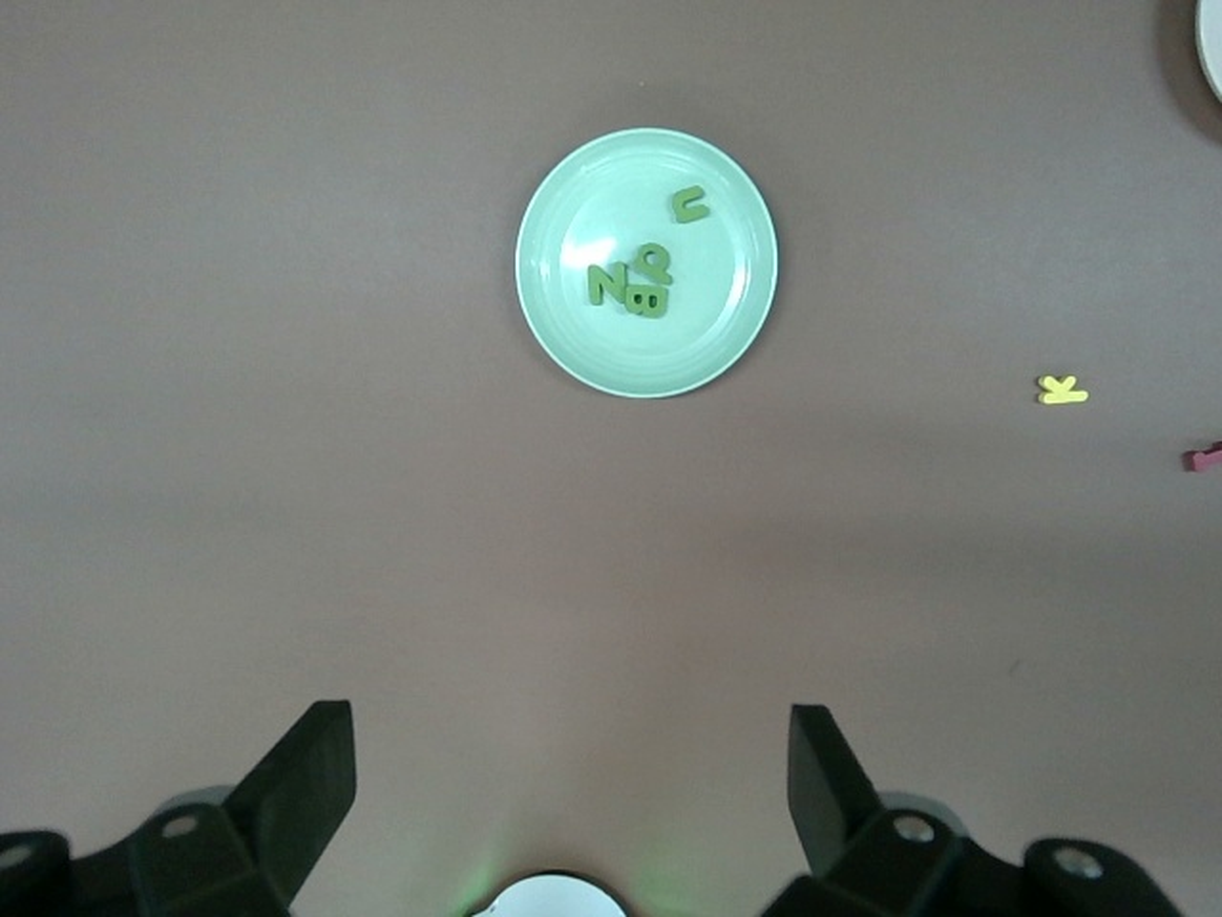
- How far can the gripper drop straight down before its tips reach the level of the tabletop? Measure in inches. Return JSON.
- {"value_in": 18.1}
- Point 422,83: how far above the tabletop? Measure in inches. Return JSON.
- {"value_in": 0.0}
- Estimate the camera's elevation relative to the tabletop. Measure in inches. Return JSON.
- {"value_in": 23.9}
